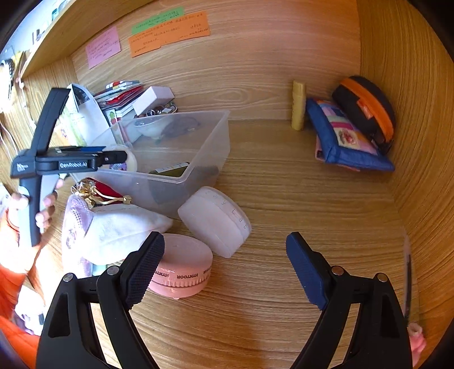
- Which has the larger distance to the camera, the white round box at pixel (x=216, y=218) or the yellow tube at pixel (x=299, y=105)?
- the yellow tube
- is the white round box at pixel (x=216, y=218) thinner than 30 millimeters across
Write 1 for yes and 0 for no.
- 0
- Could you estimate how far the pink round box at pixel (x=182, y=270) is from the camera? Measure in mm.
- 113 millimeters
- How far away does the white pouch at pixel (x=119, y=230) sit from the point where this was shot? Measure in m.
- 0.146 meters
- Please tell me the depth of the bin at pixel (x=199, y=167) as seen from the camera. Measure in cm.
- 17.3 centimeters
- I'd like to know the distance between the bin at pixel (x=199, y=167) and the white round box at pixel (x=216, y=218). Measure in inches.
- 2.5 inches
